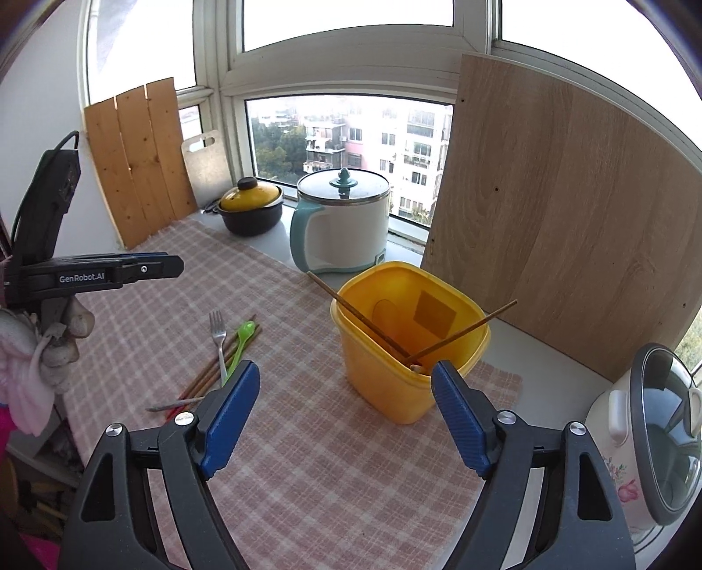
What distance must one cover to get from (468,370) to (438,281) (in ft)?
0.35

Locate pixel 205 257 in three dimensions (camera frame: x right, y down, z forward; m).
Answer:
(-0.313, -0.076, 0.540)

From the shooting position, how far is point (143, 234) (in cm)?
60.7

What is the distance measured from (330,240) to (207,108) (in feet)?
2.15

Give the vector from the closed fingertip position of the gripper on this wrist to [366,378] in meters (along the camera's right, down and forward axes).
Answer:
(0.020, 0.054, 0.142)

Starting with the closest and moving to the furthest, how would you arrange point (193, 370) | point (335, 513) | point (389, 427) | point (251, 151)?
point (335, 513) → point (389, 427) → point (193, 370) → point (251, 151)

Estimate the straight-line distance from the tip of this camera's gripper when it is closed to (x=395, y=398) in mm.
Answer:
142

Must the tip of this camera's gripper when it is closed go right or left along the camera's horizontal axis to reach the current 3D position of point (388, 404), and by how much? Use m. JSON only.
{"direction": "right", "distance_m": 0.044}

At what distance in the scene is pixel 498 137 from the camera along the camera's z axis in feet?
0.96

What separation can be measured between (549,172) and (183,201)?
2.889 ft

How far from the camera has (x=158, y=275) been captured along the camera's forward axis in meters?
0.18

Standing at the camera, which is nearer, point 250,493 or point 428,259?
point 250,493

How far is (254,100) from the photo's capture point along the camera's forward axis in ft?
2.06

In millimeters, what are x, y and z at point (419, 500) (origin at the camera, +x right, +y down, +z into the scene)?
(81, 230, 223)

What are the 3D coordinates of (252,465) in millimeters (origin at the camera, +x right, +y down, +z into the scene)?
(-109, 202, 253)

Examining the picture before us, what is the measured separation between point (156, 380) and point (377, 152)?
0.62 m

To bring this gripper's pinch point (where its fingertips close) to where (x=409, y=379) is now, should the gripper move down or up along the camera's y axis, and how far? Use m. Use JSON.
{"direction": "down", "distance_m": 0.031}

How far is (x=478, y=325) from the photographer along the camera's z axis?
232 mm

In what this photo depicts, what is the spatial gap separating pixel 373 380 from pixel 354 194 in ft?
0.95

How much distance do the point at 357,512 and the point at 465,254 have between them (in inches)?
15.77

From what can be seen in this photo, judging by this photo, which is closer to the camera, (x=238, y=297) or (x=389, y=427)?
(x=389, y=427)

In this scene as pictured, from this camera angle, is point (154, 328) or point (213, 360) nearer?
point (213, 360)

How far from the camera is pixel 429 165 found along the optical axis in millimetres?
493

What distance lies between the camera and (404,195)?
574mm

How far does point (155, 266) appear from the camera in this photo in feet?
0.56

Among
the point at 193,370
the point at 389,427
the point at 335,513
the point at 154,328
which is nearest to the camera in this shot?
the point at 335,513

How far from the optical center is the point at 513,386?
313 mm
